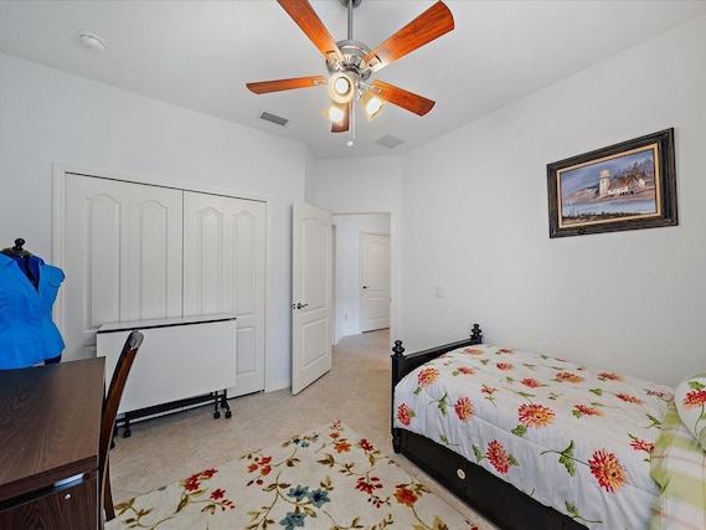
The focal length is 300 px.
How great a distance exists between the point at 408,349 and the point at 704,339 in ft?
8.00

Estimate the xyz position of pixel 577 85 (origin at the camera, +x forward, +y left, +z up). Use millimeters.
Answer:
(2112, -1665, 1329)

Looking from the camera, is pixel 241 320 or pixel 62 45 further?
pixel 241 320

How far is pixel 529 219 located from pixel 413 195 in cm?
139

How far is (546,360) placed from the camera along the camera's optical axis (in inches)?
83.1

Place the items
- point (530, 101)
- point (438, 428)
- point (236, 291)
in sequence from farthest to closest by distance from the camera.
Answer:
point (236, 291), point (530, 101), point (438, 428)

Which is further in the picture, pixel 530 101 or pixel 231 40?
pixel 530 101

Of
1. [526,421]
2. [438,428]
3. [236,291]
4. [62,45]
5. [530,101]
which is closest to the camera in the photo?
[526,421]

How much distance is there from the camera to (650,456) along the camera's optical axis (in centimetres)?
104

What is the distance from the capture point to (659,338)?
1.75 m

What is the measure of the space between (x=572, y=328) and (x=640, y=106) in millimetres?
1542

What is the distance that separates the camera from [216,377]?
8.78 ft

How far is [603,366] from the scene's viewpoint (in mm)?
1982

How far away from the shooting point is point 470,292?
2879 millimetres

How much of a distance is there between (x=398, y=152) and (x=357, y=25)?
193cm

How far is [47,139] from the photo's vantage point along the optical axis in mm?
2267

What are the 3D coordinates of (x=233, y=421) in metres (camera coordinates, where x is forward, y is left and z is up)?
(2.58, 1.00, -1.33)

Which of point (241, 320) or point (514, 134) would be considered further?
point (241, 320)

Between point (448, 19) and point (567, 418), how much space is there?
178 centimetres

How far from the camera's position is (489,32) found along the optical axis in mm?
1763

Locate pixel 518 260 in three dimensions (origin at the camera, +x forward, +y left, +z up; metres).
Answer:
(2.49, -1.43, 0.04)

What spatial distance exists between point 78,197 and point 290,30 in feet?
6.57

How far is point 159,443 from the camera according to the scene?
2.30 meters
